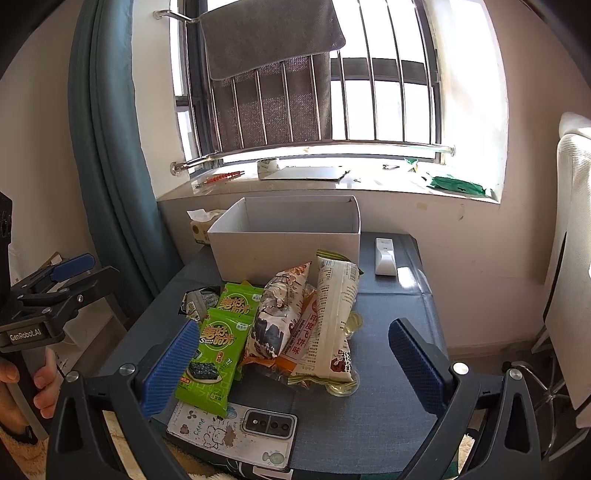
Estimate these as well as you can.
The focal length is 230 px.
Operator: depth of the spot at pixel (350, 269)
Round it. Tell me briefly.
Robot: Looking through the camera, the spot at pixel (350, 269) is about 12 inches away.
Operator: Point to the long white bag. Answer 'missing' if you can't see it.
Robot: (335, 314)
